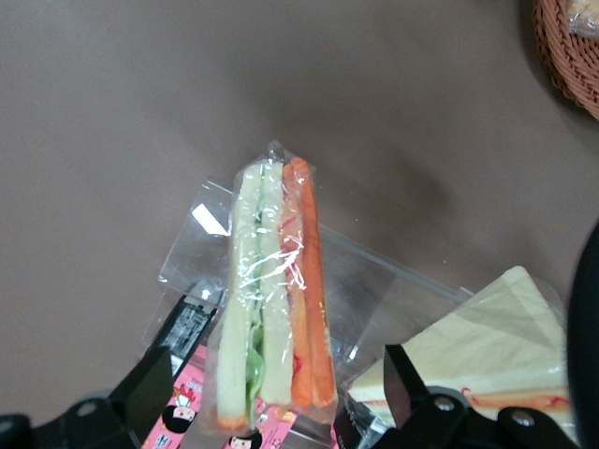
Judging from the image, how far is the sandwich seen at (276, 298) from the surface at (45, 405)? Report lengths in cm. Just the number. 39.7
Of the surface at (521, 292) and the sandwich seen at (276, 298), which is a longer way from the camera? surface at (521, 292)
What's the distance from my viewpoint to the surface at (22, 298)? Report lengths in cm. Just the number. 38.5
